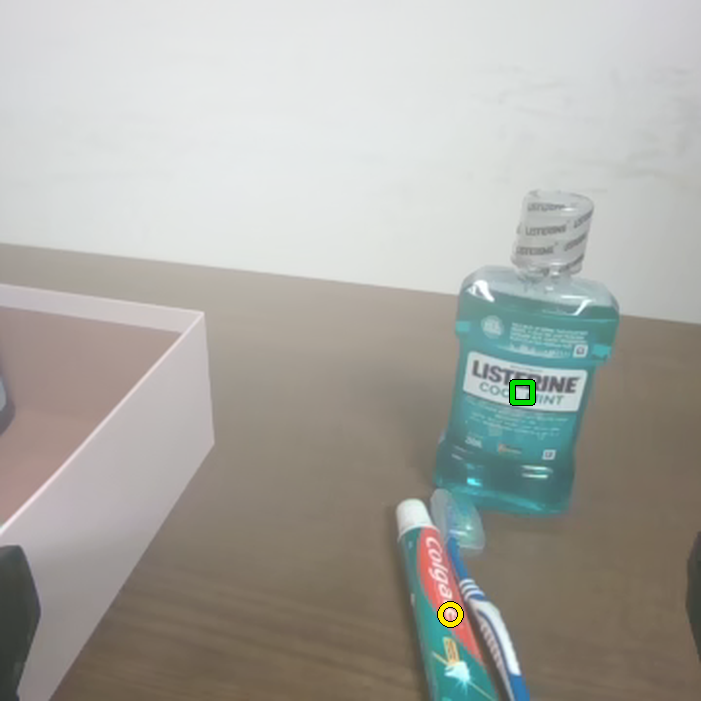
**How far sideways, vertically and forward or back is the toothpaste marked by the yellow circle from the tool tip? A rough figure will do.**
The TCP reaches the toothpaste marked by the yellow circle after a tool-frame translation of 5 centimeters to the right, 15 centimeters down and 13 centimeters forward.

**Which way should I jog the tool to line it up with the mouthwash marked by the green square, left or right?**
The mouthwash marked by the green square is positioned to the gripper's right.

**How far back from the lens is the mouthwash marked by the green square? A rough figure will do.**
In this image, the depth of the mouthwash marked by the green square is roughly 32 centimeters.

